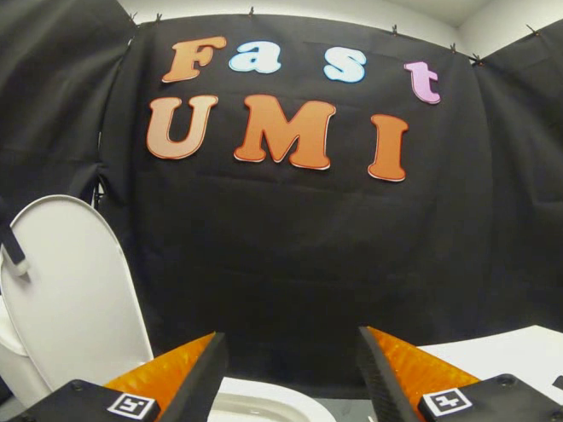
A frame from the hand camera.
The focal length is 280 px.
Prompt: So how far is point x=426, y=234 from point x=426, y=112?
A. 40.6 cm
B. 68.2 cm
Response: B.

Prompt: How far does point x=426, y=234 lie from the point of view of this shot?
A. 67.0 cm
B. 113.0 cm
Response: B.

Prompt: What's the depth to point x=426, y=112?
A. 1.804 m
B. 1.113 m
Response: B.

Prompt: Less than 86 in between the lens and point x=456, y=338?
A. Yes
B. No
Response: A.

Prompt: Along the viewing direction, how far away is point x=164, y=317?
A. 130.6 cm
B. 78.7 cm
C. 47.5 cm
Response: A.

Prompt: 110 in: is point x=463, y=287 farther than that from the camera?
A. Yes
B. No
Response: B.

